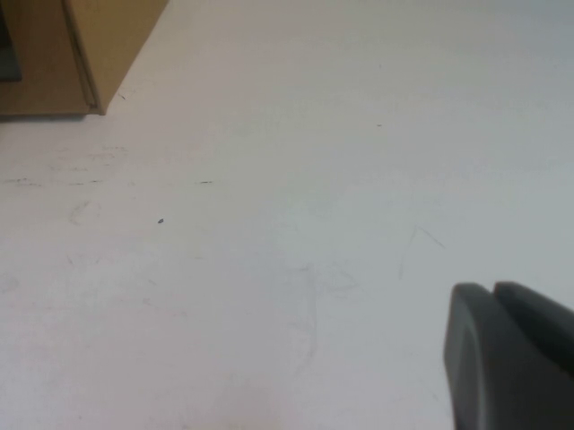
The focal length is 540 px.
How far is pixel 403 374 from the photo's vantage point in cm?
24.9

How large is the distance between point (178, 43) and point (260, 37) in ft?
0.274

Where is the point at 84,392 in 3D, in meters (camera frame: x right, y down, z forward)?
(-0.090, 0.079, 0.251)

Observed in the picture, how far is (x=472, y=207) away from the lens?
0.336 m

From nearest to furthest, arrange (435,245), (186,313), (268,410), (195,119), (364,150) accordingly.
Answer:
(268,410) < (186,313) < (435,245) < (364,150) < (195,119)

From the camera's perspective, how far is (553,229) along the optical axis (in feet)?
1.037

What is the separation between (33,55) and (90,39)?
43 millimetres

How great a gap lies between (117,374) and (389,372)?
127mm

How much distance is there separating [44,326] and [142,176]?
0.133 meters

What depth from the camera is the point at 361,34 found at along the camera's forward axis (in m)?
0.548

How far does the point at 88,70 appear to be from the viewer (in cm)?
42.1

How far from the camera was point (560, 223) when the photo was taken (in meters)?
0.320

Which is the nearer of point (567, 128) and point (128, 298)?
point (128, 298)

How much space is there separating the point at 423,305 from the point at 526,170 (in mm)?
143

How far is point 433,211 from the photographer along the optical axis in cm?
33.5

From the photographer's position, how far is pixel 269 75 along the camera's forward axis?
49.0 centimetres

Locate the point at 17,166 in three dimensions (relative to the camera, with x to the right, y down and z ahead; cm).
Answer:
(-19.2, -4.1, 40.1)

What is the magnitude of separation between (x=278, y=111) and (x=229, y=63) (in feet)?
0.354

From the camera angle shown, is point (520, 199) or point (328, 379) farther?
point (520, 199)

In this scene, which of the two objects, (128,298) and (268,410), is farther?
(128,298)

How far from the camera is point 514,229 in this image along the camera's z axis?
12.52 inches

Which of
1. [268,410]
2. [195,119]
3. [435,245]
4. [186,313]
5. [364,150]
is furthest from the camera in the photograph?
[195,119]

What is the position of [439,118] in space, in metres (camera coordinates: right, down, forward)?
(0.122, -0.079, 0.417)
